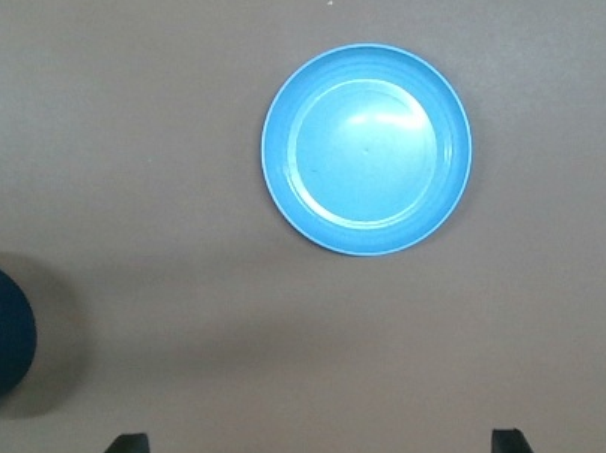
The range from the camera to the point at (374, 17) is 54.6 centimeters.
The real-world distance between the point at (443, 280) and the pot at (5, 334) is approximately 41.5 centimeters.
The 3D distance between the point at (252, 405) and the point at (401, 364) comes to 16.0 centimeters.
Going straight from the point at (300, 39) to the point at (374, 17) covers 7.4 centimeters.
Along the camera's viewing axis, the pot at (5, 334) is 55.6 centimeters out.
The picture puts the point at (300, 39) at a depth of 55.5 centimeters.
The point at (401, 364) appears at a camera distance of 58.5 centimeters.
